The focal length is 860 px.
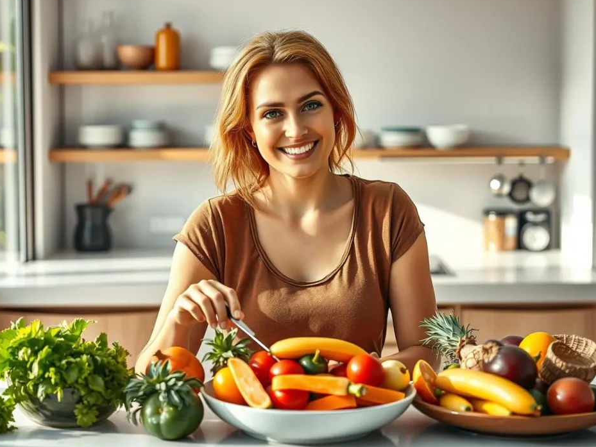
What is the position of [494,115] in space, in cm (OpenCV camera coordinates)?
(89, -49, 390)

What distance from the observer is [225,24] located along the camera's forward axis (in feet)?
12.7

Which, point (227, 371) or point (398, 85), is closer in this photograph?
point (227, 371)

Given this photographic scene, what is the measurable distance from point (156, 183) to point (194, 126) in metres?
0.32

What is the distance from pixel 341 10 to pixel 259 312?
226 centimetres

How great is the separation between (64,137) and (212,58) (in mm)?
790

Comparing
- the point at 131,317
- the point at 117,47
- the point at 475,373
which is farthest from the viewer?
the point at 117,47

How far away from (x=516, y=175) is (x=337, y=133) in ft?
6.71

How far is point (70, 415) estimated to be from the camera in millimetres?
1354

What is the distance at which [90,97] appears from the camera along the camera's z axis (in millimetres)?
3937

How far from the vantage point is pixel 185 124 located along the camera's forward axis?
3.95 metres

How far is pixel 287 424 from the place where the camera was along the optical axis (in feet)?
4.03

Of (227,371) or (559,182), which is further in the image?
(559,182)

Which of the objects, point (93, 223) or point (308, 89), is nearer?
point (308, 89)

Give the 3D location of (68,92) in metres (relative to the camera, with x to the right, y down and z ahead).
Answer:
(-1.05, -0.60, 3.94)

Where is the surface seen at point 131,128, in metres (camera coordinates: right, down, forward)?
(-0.76, -0.43, 3.92)

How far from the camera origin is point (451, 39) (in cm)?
386

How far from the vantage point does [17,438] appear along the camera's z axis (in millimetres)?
1333

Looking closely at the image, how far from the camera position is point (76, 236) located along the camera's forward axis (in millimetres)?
3839

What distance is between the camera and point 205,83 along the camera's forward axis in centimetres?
378

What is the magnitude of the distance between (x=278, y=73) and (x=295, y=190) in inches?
11.4

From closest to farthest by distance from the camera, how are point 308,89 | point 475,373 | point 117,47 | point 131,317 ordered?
point 475,373, point 308,89, point 131,317, point 117,47

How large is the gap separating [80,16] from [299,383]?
3.08 metres
